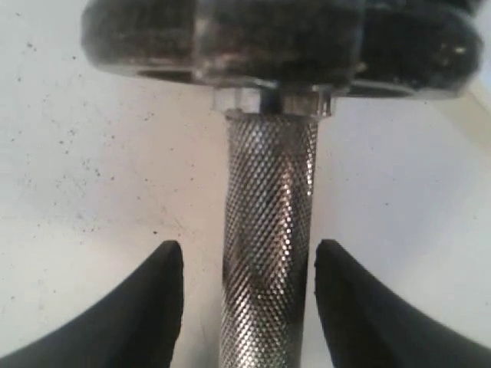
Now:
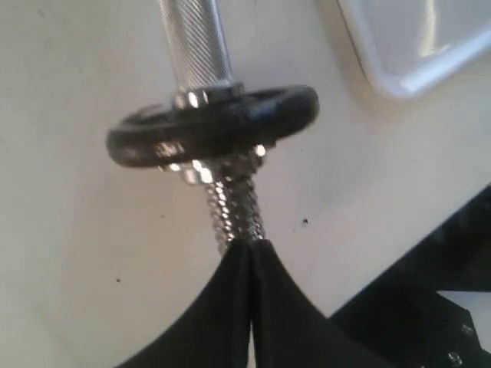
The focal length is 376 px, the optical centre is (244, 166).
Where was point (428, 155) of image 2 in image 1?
out of view
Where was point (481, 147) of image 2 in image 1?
out of view
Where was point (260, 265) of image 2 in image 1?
on the gripper
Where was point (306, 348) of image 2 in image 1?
on the gripper
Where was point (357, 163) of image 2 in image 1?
out of view
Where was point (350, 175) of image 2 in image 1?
out of view
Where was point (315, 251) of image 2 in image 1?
out of view
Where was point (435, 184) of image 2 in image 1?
out of view
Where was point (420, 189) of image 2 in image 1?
out of view
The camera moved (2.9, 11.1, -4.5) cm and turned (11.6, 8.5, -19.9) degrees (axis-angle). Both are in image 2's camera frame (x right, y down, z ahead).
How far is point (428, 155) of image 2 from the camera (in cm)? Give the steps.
Same point in image 1: out of view, so can't triangulate
Estimated depth ~ 28.7 cm
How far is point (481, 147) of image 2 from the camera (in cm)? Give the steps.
Same point in image 1: out of view, so can't triangulate
Estimated depth ~ 31.0 cm
